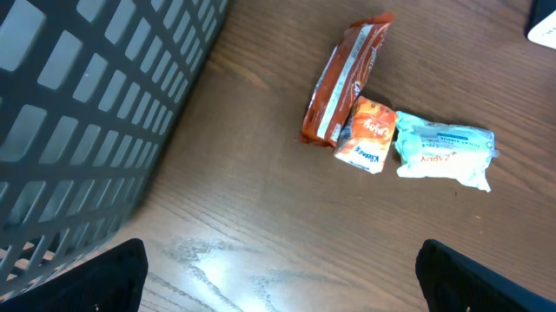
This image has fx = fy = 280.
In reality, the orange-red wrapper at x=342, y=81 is 5 centimetres wide.
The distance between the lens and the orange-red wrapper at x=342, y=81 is 31 centimetres.
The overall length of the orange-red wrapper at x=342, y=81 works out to 16 centimetres.
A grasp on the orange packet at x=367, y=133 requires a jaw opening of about 5 centimetres.
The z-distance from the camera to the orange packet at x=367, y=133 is 31 centimetres.
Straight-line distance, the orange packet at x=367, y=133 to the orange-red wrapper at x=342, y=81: 6 centimetres.
